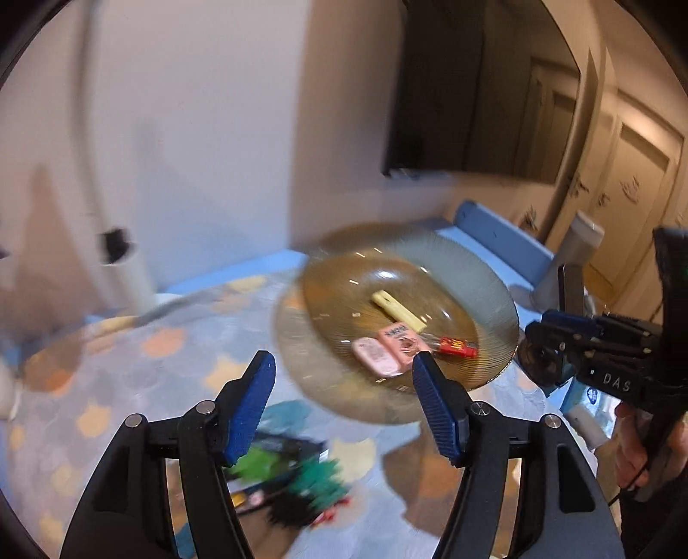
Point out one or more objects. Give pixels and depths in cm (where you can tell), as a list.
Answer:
- ribbed amber glass bowl (494, 309)
- pink card (401, 338): 29.0 cm
- red lighter (455, 345): 29.2 cm
- pink oval case (372, 356): 27.5 cm
- yellow bar (397, 309): 34.0 cm

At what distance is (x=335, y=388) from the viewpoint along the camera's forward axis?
261 millimetres

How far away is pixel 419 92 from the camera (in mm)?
257

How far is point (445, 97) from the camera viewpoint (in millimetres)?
278

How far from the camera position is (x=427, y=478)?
19.1cm

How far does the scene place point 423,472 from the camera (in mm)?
196

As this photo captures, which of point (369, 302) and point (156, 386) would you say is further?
point (369, 302)

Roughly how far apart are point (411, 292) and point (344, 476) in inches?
10.49

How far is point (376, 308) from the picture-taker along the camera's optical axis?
34.9 cm

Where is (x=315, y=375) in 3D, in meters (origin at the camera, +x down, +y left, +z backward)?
(0.094, 0.027, -0.270)

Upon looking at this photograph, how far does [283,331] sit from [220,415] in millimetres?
238

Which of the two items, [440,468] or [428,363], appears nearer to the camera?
[428,363]

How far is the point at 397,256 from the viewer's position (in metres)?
0.401

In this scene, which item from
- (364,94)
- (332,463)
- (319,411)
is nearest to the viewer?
(332,463)

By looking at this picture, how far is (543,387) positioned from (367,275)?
30.8 centimetres

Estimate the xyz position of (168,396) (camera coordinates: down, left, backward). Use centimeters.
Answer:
(11.1, 17.5, -20.9)

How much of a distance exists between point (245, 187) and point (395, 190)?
0.956 feet

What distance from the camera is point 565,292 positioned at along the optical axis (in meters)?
0.247
